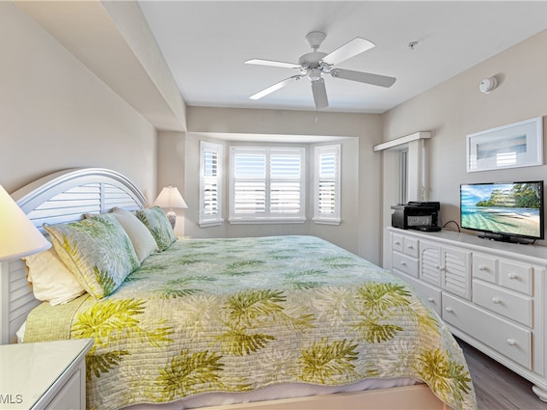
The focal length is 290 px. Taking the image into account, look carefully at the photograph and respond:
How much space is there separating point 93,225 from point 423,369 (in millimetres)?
1922

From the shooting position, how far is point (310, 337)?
1.44 m

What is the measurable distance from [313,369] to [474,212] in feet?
7.64

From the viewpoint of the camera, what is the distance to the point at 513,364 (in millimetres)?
2047

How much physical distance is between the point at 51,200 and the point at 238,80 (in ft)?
7.79

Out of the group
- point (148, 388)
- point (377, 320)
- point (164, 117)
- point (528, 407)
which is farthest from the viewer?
point (164, 117)

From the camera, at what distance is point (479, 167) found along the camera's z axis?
293 centimetres

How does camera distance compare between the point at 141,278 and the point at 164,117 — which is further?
the point at 164,117

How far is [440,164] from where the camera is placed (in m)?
3.52

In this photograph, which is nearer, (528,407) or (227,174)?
(528,407)

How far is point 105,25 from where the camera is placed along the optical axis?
5.09ft

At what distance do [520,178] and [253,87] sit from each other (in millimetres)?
2812

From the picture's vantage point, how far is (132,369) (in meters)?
1.28

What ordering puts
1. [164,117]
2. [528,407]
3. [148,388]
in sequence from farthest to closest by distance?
1. [164,117]
2. [528,407]
3. [148,388]

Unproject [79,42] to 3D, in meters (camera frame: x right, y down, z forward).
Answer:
(-1.17, -0.98, 1.73)

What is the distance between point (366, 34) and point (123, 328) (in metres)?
2.67

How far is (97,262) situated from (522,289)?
260 centimetres

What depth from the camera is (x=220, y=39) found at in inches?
96.2

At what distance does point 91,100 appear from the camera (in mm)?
2129

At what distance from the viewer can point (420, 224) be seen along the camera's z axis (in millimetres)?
3369

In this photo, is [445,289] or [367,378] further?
[445,289]

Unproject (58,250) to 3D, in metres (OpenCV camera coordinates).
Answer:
(-1.05, 0.22, 1.39)

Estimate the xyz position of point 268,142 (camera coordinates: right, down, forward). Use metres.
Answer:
(-0.09, -1.07, 5.02)
